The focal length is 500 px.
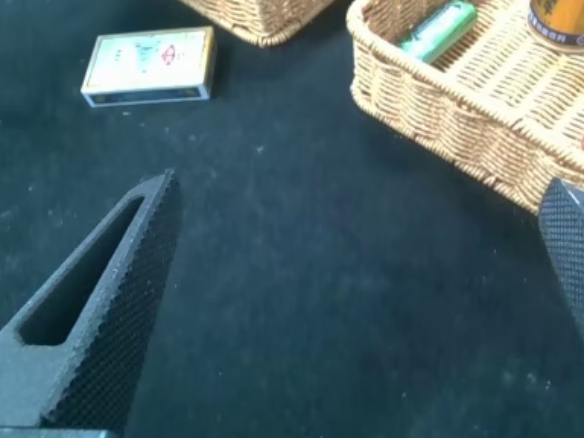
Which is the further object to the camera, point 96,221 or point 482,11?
point 482,11

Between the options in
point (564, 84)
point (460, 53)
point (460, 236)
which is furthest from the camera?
point (460, 53)

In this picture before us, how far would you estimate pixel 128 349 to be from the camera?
0.097 meters

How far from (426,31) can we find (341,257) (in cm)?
18.1

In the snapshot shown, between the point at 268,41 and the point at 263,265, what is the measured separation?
19.3 cm

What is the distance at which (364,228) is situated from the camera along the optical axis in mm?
312

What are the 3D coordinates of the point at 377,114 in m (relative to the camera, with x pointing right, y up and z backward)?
(0.062, 0.074, -0.349)

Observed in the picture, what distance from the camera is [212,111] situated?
1.242 feet

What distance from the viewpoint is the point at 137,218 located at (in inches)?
4.26

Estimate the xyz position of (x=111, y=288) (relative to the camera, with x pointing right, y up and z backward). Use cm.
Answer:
(-3.3, -1.3, -9.2)

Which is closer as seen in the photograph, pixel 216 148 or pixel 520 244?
pixel 520 244

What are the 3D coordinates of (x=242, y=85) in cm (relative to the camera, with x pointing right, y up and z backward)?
(-3.8, 10.3, -38.7)

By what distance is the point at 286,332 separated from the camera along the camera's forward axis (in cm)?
28.7

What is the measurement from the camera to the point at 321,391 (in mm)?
268

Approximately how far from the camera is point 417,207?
0.314m

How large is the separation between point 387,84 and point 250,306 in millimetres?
166

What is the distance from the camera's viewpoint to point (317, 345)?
281 millimetres

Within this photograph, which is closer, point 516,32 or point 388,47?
point 388,47

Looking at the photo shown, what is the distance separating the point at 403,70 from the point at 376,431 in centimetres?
20.5

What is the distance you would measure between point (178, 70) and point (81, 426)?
1.109ft

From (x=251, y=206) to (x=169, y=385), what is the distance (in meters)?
0.121

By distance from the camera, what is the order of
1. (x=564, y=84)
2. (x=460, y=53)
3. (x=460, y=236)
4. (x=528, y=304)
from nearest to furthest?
(x=528, y=304) < (x=460, y=236) < (x=564, y=84) < (x=460, y=53)

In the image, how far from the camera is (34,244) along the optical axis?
1.129ft
